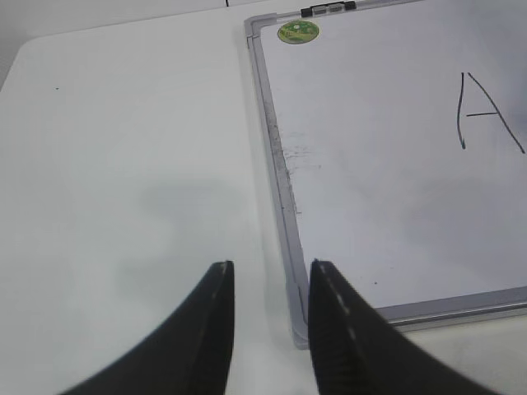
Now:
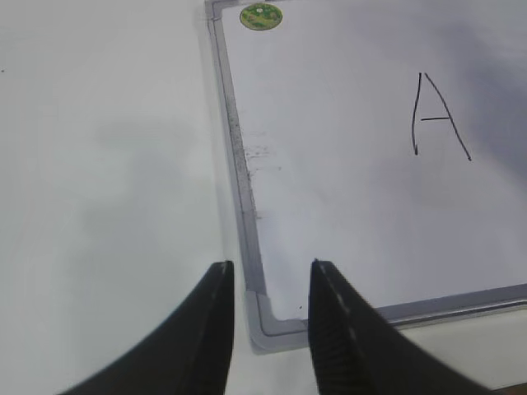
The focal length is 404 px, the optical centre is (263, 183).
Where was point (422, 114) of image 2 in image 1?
[467, 111]
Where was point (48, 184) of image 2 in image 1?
[97, 186]
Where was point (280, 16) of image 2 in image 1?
[317, 31]
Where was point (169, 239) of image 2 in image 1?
[209, 234]
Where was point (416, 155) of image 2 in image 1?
[463, 149]
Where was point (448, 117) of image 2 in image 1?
[496, 112]
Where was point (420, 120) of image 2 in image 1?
[465, 116]
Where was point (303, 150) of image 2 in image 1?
[343, 148]
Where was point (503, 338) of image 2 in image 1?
out of view
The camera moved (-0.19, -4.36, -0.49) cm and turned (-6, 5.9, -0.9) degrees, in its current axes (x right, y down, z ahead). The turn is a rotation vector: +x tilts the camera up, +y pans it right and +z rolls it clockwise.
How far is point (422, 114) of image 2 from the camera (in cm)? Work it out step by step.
In image 1: (467, 111)
Lens distortion: small
Without the rotation = (467, 111) rotated by (6, -5.9, 0.9) degrees = (423, 74)
Disparity in y = 74 - 114 = -40 px
Pixels from centre = 74 - 183 = -109 px
Depth = (focal length · move down - pixels from centre · move ahead) / disparity = (404 · (-4.36) - (-109) · (-0.49)) / (-40) = (-1761.44 - 53.41) / (-40) = -1814.85 / (-40) = 45.4 cm
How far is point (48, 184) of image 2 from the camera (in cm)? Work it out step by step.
In image 1: (97, 186)
Lens distortion: small
Without the rotation = (97, 186) rotated by (6, -5.9, 0.9) degrees = (45, 140)
Disparity in y = 140 - 184 = -44 px
Pixels from centre = 140 - 183 = -43 px
Depth = (focal length · move down - pixels from centre · move ahead) / disparity = (404 · (-4.36) - (-43) · (-0.49)) / (-44) = (-1761.44 - 21.07) / (-44) = -1782.51 / (-44) = 40.5 cm
